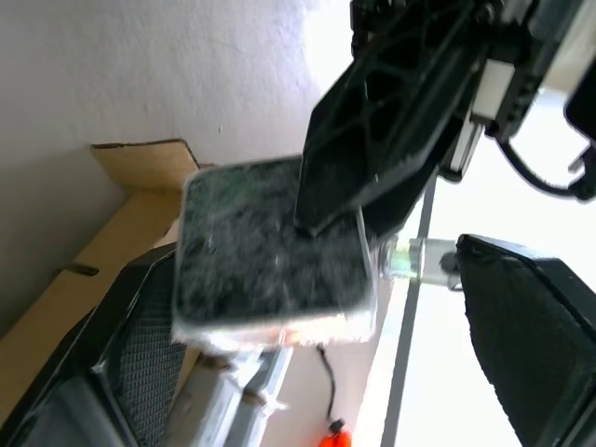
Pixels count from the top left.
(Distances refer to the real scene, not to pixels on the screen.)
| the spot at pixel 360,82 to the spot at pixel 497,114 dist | 58 mm |
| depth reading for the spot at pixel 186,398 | 165 mm |
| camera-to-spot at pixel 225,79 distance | 224 mm |
